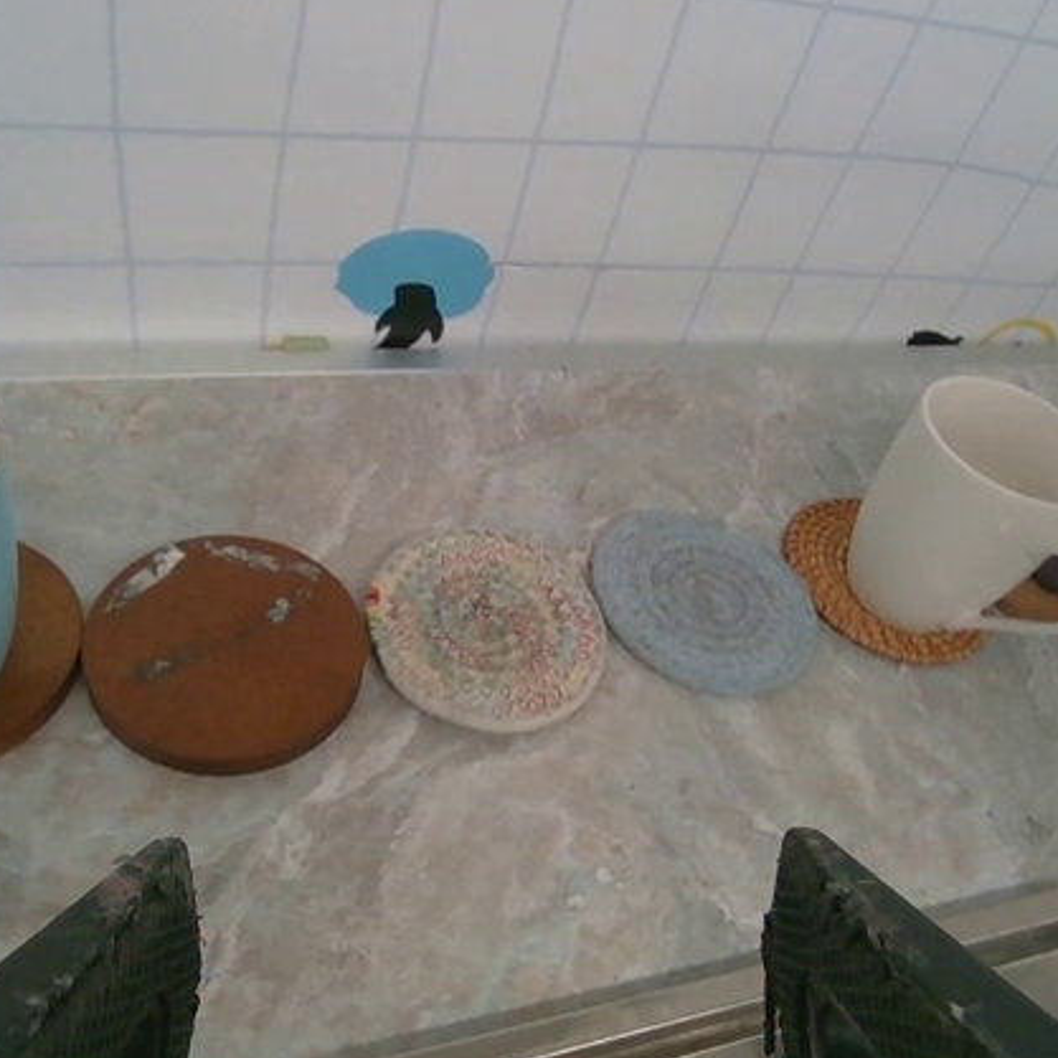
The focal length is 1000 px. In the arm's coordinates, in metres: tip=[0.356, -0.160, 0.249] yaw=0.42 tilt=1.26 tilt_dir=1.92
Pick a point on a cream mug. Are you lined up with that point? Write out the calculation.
Cream mug: pixel (967, 503)
Spot straight below the gripper: below the picture
Gap right in the picture ≈ 0.233 m
Gap up in the picture ≈ 0.249 m
Picture right, in the arm's axes = (cos(yaw), sin(yaw)) = (cos(0.42), sin(0.42)) = (0.913, 0.408)
Picture up, in the arm's axes = (-sin(yaw), cos(yaw)) = (-0.408, 0.913)
Move = gap right × picture right + gap up × picture up = 0.233 × (0.913, 0.408) + 0.249 × (-0.408, 0.913) = (0.111, 0.322) m
New position = tip + move = (0.356, -0.160) + (0.111, 0.322) = (0.467, 0.162) m
Length of the move = √(0.111² + 0.322²) = 0.341 m
Lined up (within 0.02 m)? 0.341 ≥ 0.02, so no
